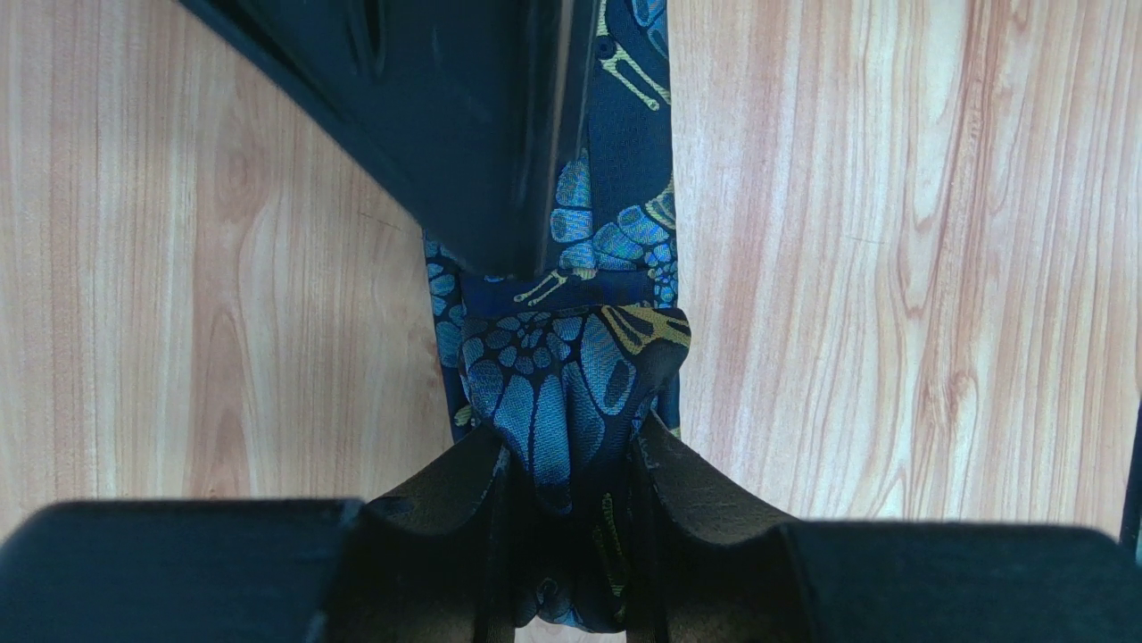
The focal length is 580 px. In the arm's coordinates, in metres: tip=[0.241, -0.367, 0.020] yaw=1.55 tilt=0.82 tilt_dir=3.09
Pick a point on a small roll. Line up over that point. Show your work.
Small roll: pixel (570, 388)
Where the gripper would land: (576, 400)
Error right in the picture ≈ -0.002 m
Error up in the picture ≈ 0.009 m
Picture right, in the arm's axes = (cos(yaw), sin(yaw)) = (cos(1.55), sin(1.55)) = (0.021, 1.000)
Picture up, in the arm's axes = (-sin(yaw), cos(yaw)) = (-1.000, 0.021)
Move = error right · picture right + error up · picture up = -0.002 · (0.021, 1.000) + 0.009 · (-1.000, 0.021) = (-0.009, -0.002) m
Target = tip + move = (0.241, -0.367) + (-0.009, -0.002) = (0.232, -0.369) m
Length of the move = √((-0.009)² + (-0.002)²) = 0.009 m
Lined up before the move (within 0.02 m)? 0.009 < 0.02, so yes
